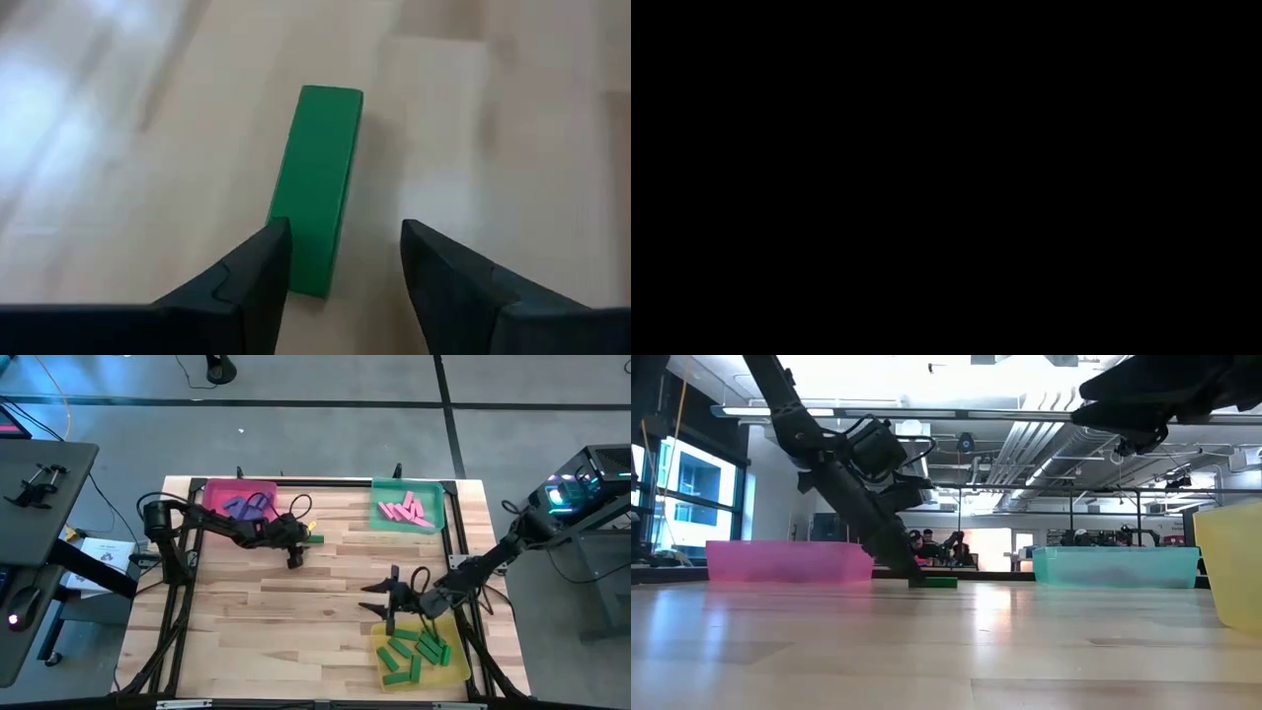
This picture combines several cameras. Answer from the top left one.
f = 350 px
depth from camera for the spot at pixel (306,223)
approx. 90 mm
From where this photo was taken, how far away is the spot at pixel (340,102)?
approx. 99 mm
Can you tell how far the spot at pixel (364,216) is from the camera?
approx. 99 mm
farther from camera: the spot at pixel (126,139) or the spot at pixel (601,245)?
the spot at pixel (126,139)
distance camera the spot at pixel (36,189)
approx. 114 mm
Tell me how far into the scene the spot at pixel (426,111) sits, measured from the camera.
approx. 107 mm
